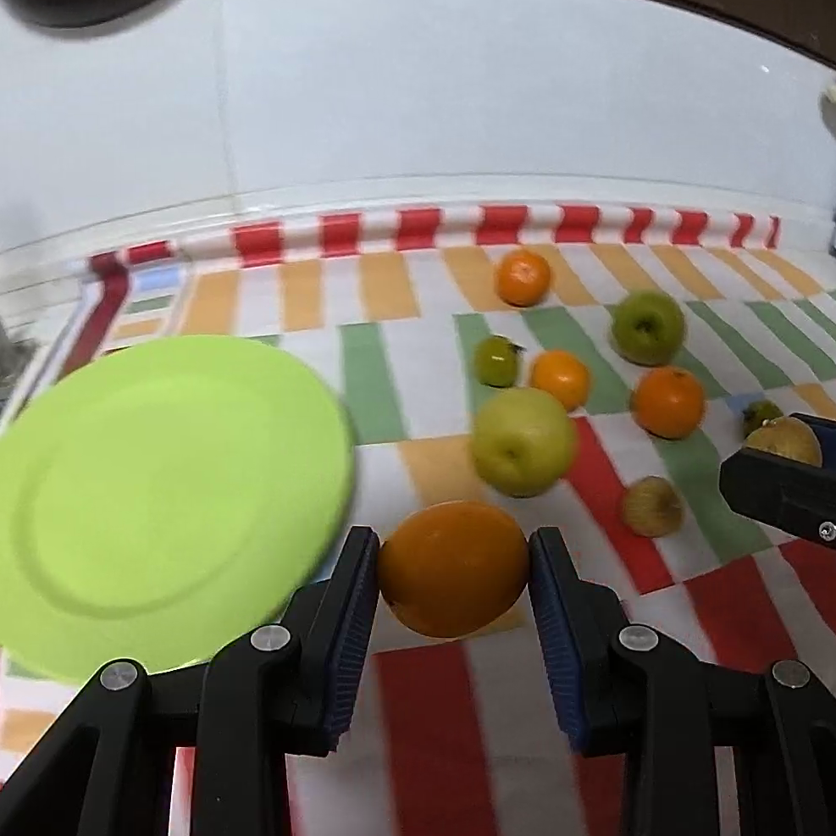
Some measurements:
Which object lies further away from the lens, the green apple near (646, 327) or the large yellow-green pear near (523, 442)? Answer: The green apple.
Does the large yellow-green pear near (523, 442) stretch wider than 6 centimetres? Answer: Nope.
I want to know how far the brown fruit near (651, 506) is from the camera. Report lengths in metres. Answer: 0.215 metres.
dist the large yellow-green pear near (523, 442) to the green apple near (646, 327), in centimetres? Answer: 14.2 centimetres.
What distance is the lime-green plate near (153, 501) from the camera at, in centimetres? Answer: 22.1 centimetres.
